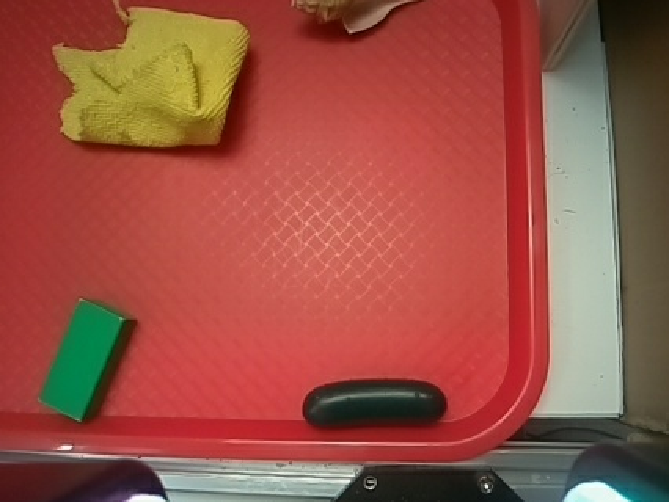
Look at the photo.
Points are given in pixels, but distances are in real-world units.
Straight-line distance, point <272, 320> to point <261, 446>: seven centimetres.
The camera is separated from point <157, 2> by thirty-one centimetres.
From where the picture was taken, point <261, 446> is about twenty-five centimetres away.
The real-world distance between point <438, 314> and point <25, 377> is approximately twenty-three centimetres.
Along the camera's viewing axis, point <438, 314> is twenty-eight centimetres out.
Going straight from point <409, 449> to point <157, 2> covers twenty-nine centimetres.
